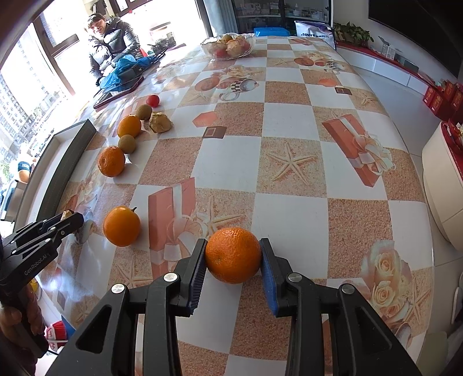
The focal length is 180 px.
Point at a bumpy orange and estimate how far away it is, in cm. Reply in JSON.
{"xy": [233, 255], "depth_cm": 9.5}
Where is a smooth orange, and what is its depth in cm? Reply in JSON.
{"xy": [121, 226], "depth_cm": 12.4}
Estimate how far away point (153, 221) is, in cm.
15.2
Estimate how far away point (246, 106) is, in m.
0.205
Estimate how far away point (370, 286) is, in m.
0.095
